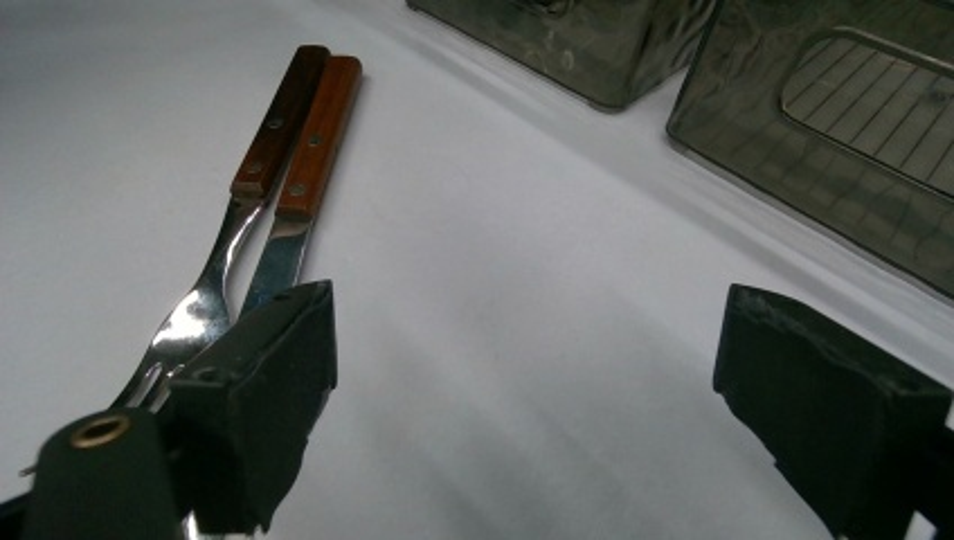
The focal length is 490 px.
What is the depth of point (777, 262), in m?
0.170
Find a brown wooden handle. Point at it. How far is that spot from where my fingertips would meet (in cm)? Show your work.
Where the fingertips would meet: at (515, 298), depth ≈ 11.2 cm
Brown wooden handle: at (327, 124), depth ≈ 19.4 cm
Forward = object depth - fingertip depth = 19.4 - 11.2 = 8.2 cm
Right of the fingertips ≈ -6.8 cm
Down from the fingertips ≈ -6.4 cm
Straight-line distance = √(forward² + right² + down²) = √(8.2² + (-6.8)² + (-6.4)²) = 12.4 cm
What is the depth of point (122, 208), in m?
0.178
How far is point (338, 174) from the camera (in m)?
0.191
